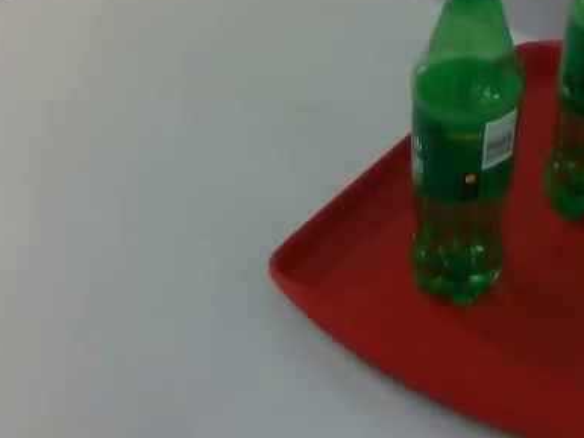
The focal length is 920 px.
> please estimate depth for pixel (326, 90)
Answer in centimetres.
The camera is 79.5 cm from pixel (326, 90).
> Compute the depth of pixel (352, 406) in camera coordinates. Answer in centimetres.
Its depth is about 55.1 cm.
> Give me the direct distance from pixel (352, 406) to pixel (323, 40). Answer in centimetres.
It comes to 40.7 cm.
> How much distance separates the camera from pixel (295, 99)? Answer in centimetres.
About 78.8 cm from the camera.
> How much distance separates the camera from pixel (342, 161)? Answer in centimetres.
Looks like 72.2 cm.
> Please report the distance between the lens and pixel (323, 40). Answer in centimetres.
Pixel (323, 40) sits about 85.0 cm away.
> Pixel (160, 38) nearer to the lens than pixel (351, 373)? Reply YES or NO.
NO.
